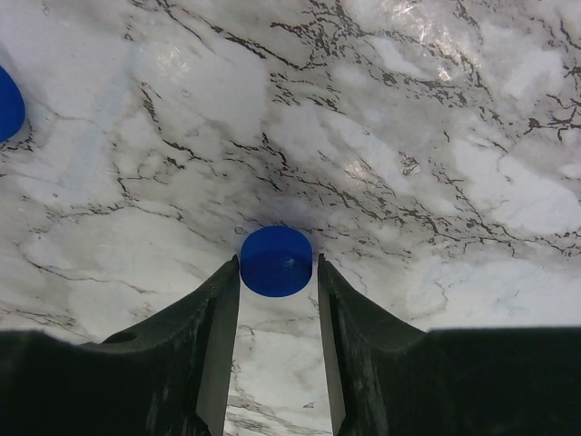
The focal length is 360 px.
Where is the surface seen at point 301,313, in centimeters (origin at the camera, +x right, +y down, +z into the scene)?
(0.4, 4.7, 17.9)

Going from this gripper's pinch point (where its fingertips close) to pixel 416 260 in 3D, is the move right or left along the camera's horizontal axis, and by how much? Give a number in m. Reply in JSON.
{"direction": "right", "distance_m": 0.061}

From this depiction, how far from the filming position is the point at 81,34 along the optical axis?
0.329 ft

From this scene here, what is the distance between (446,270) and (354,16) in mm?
115

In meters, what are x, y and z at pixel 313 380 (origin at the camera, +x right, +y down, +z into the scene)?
(0.013, 0.098, 0.218)

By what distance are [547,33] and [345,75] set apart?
2.36 inches

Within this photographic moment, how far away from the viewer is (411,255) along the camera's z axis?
157mm

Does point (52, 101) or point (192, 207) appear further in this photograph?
point (192, 207)

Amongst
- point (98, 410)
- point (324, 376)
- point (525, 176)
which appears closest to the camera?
point (98, 410)

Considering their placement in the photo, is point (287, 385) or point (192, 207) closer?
point (192, 207)

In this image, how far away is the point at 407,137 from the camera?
12.3cm

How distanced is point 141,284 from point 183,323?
0.092 metres

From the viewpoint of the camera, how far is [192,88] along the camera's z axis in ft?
0.363

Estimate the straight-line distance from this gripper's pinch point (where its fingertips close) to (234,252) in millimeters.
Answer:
20

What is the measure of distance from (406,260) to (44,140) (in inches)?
5.80

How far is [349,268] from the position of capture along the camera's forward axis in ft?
0.526

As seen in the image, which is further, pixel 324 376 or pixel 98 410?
pixel 324 376

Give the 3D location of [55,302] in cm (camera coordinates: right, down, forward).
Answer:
(-11.4, 3.9, 16.9)

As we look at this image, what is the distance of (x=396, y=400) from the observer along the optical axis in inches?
1.90

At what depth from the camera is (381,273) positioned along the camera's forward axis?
163 mm

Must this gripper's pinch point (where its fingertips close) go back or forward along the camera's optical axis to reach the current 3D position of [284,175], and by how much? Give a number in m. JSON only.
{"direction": "back", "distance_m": 0.018}

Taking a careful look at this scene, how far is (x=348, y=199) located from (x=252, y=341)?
0.101m

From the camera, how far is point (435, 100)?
0.115 metres

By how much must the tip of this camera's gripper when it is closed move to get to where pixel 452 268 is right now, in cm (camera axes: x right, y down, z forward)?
(7.9, 0.3, 1.4)

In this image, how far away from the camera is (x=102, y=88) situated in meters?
0.110

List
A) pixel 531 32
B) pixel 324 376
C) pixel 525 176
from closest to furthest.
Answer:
pixel 531 32
pixel 525 176
pixel 324 376

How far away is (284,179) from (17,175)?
0.316ft
